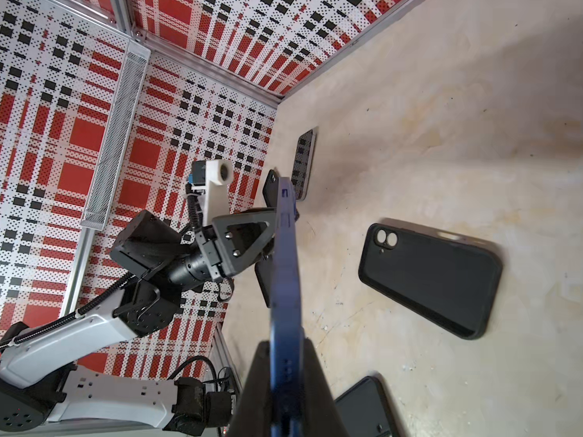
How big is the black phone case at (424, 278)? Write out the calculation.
Real span ≈ 15.1 cm
Opposite edges: (360, 261), (493, 298)
Apparent span = sqrt((493 - 360)^2 + (298 - 261)^2) = 138 px
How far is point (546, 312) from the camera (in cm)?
18.5
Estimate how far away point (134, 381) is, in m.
0.497
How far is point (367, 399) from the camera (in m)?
0.293
